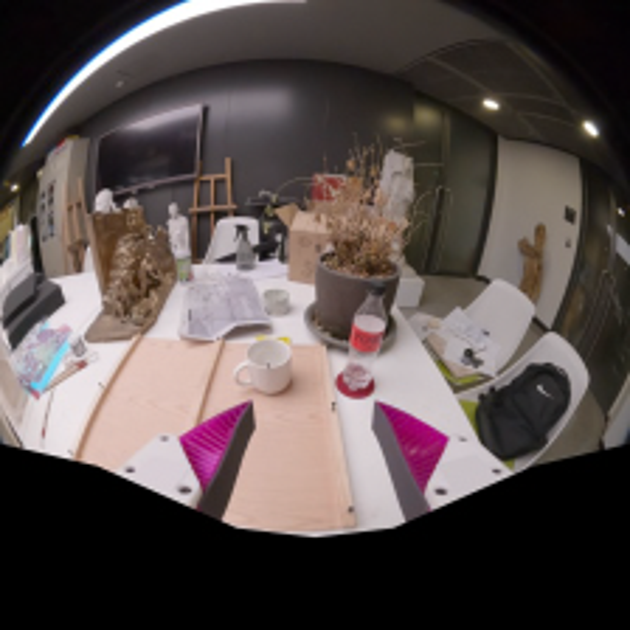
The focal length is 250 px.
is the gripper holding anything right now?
no, there's nothing between its fingers.
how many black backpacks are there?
just one
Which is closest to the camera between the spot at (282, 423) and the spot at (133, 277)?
the spot at (282, 423)
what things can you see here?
a mug, a bottle with a red label, a potted dried plant, a wooden board, some papers, a brown sculpture, chairs, a backpack and a wall screen.
